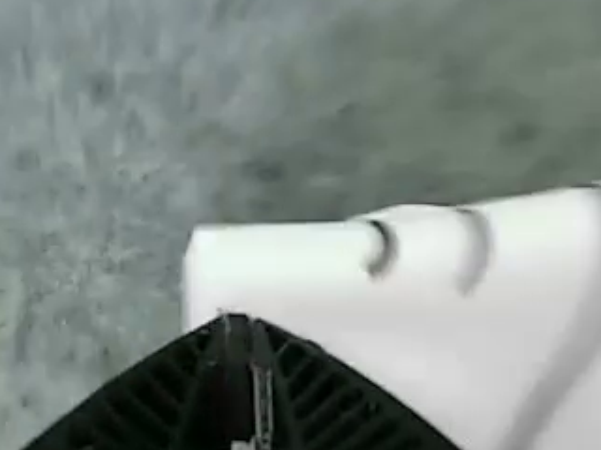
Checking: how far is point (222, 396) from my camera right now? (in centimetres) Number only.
12
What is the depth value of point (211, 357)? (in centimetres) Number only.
12
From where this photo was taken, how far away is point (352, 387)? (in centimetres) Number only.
11
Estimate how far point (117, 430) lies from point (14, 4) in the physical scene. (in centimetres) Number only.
7
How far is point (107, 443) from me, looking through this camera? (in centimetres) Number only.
10
